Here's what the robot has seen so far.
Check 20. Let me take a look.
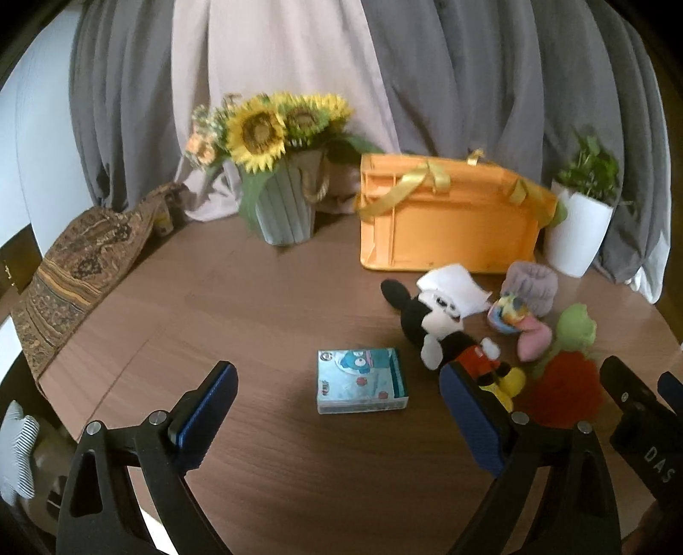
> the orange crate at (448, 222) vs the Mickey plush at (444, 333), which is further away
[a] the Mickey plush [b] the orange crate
b
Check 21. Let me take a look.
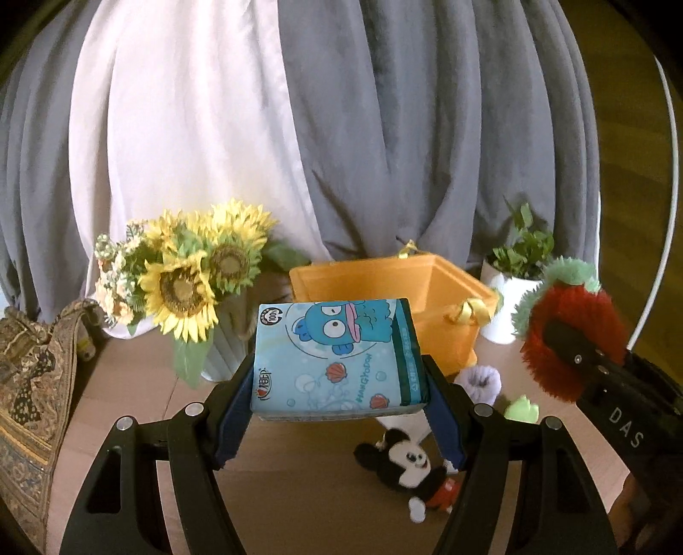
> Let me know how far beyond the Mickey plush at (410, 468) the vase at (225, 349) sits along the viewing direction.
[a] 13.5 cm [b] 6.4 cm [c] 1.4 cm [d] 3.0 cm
a
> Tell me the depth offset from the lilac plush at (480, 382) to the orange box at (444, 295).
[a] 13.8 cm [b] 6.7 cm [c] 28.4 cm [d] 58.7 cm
a
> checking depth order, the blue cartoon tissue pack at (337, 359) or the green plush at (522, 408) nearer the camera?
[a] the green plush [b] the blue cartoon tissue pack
b
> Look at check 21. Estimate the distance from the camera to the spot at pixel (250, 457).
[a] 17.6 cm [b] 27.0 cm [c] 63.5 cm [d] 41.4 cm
b
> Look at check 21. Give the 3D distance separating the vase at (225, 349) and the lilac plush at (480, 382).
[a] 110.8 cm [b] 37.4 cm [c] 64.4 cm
b
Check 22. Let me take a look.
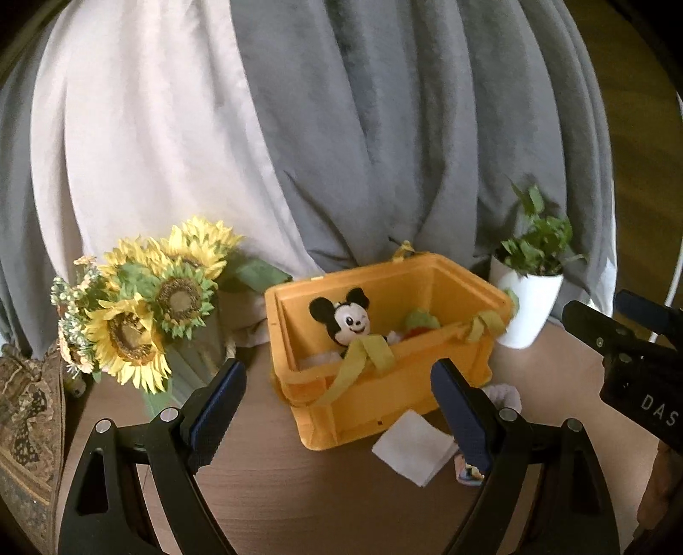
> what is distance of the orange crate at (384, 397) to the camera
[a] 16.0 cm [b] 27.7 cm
b
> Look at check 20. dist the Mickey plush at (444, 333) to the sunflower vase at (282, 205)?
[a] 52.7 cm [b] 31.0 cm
b
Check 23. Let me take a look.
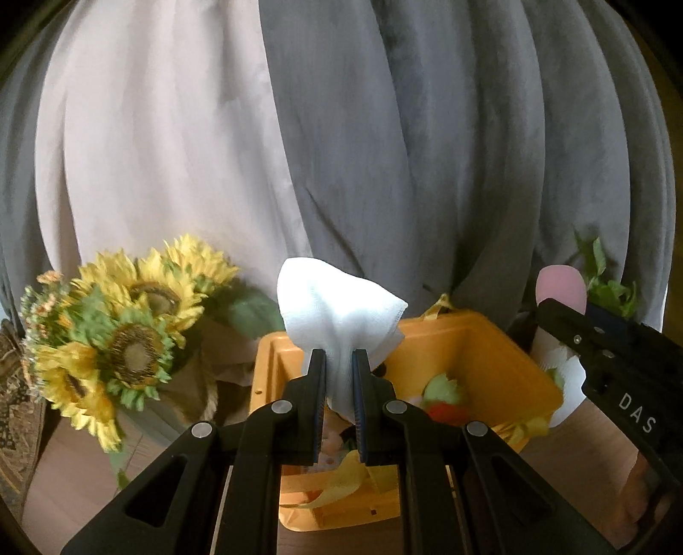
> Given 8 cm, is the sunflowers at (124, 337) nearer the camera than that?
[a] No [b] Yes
a
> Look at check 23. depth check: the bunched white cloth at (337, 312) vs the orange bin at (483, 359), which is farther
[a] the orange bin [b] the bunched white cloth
a
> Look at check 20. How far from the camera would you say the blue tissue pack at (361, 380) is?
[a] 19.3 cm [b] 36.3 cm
a
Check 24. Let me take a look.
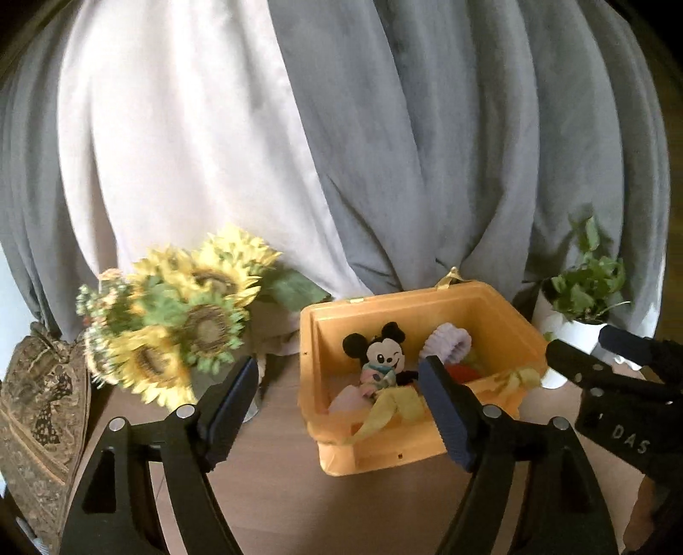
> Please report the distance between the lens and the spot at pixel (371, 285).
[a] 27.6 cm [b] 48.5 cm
b
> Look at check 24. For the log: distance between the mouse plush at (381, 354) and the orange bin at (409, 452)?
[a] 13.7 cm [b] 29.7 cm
a
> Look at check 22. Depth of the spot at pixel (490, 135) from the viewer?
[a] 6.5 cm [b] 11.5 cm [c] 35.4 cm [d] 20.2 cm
c
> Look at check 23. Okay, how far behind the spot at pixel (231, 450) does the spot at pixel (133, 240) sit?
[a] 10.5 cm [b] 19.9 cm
b
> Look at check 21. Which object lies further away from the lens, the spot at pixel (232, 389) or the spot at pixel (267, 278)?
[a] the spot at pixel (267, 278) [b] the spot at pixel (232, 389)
a
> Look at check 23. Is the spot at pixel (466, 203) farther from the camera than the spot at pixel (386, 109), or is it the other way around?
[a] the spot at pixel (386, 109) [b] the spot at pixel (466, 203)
b
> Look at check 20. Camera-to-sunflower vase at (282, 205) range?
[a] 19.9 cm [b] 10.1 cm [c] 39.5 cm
c
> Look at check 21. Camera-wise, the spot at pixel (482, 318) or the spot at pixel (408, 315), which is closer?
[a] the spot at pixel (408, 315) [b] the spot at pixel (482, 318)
a
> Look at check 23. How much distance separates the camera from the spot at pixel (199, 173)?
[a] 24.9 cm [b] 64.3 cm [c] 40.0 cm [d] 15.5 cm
a
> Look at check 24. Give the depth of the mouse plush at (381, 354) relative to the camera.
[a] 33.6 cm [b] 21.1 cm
a
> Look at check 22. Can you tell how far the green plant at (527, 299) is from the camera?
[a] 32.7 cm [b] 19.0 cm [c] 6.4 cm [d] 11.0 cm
a
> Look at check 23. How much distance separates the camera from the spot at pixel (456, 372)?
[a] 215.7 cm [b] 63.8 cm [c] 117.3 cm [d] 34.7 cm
d
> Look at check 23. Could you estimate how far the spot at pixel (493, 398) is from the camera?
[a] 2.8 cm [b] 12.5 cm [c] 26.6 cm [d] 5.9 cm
c
